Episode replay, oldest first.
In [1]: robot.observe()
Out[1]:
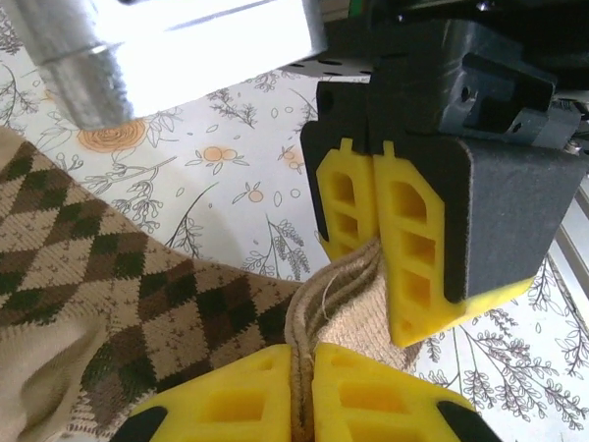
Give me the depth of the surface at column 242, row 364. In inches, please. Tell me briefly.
3.2 inches from the camera.
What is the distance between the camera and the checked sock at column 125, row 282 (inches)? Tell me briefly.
It's roughly 6.4 inches from the lens.
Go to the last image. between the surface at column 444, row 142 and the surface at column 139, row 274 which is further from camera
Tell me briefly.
The farther one is the surface at column 139, row 274.
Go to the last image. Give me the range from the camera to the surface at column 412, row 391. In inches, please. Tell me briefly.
That's 2.7 inches.
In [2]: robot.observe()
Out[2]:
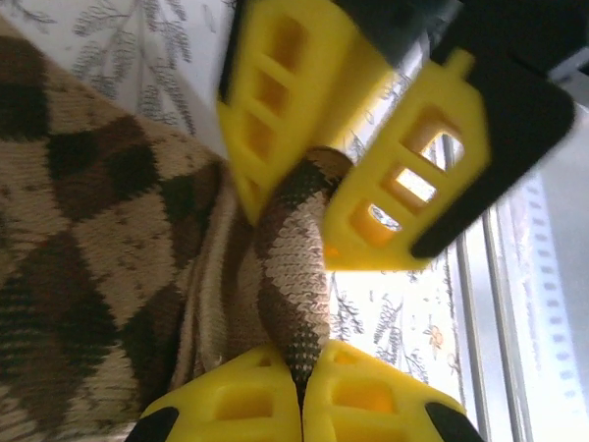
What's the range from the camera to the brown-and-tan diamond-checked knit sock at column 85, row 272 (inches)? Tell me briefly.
I'd estimate 3.3 inches.
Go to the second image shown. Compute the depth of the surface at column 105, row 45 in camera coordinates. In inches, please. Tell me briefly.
It's 4.5 inches away.
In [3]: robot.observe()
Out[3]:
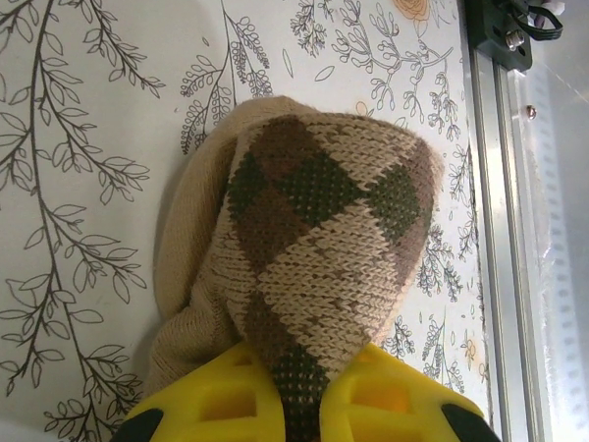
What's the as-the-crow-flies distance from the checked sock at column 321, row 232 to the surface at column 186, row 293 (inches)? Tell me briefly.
Straight line: 1.8 inches.
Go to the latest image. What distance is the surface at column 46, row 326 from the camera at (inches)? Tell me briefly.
About 3.5 inches from the camera.
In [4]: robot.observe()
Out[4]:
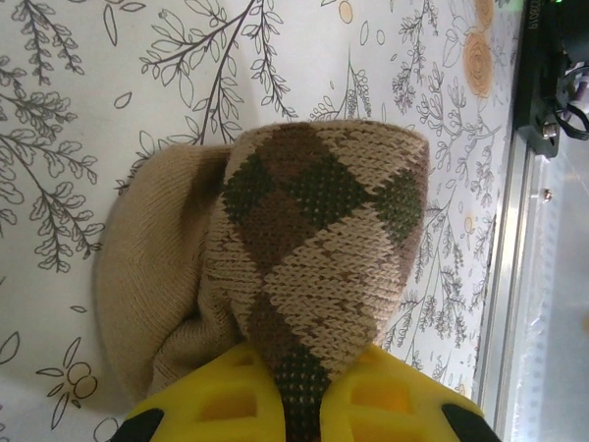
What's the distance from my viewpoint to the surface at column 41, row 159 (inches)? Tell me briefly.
Roughly 3.3 inches from the viewpoint.
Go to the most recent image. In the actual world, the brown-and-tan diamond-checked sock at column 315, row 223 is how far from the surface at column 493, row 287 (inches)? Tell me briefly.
The distance is about 8.6 inches.
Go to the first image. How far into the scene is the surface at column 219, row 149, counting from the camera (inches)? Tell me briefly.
Around 9.3 inches.
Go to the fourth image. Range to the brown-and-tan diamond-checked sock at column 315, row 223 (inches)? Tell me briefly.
The brown-and-tan diamond-checked sock at column 315, row 223 sits about 2.8 inches away.
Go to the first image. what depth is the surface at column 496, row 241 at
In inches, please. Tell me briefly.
Estimated at 3.3 inches.
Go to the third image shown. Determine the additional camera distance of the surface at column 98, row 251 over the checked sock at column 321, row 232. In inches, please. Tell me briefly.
It's 1.0 inches deeper.
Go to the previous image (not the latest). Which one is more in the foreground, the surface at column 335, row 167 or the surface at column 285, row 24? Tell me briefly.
It looks like the surface at column 335, row 167 is nearer.
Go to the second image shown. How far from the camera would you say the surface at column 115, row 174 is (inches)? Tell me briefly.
Roughly 3.7 inches from the viewpoint.
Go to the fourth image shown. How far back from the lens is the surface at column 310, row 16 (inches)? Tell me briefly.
Estimated at 5.4 inches.
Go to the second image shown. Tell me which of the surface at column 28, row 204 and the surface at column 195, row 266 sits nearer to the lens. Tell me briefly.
Looks like the surface at column 28, row 204.
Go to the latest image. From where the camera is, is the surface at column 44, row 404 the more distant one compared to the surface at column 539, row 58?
No.
